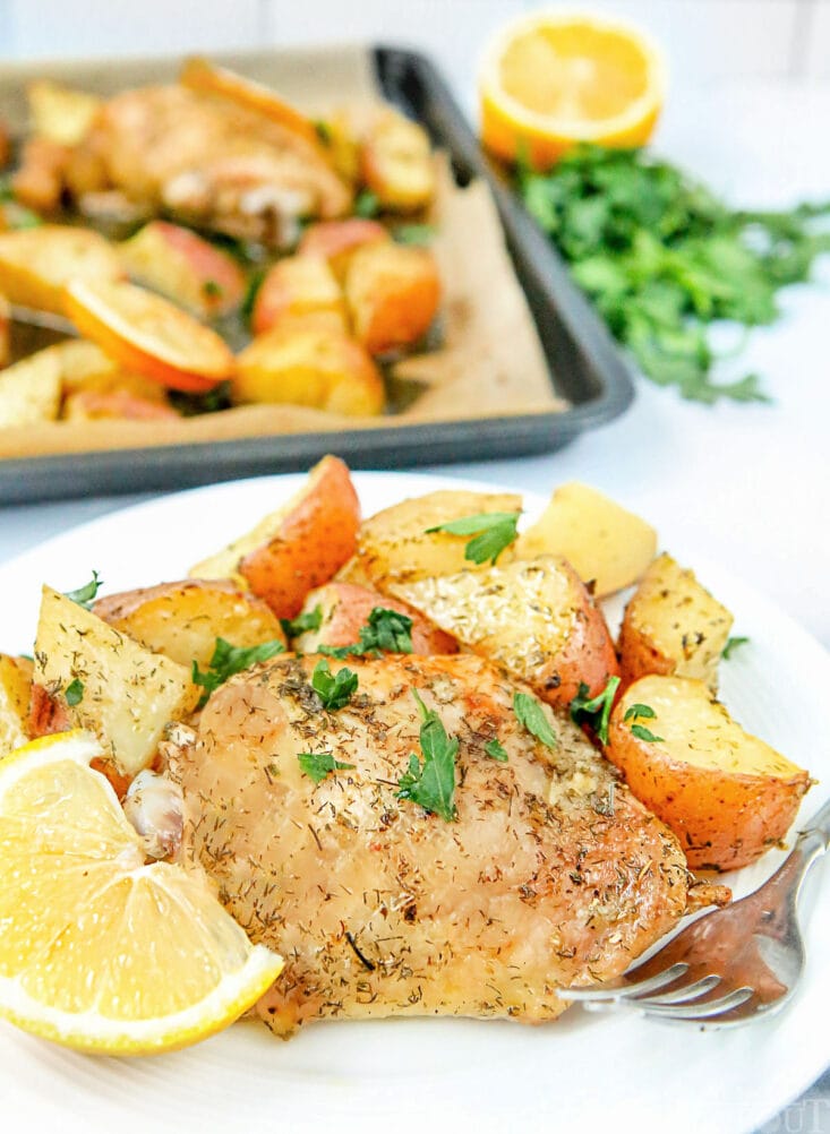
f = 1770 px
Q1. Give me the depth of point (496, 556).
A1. Looks like 445mm.

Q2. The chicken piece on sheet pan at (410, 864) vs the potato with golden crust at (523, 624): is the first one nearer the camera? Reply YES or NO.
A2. YES

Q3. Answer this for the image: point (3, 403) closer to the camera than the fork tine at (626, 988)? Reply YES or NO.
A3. NO

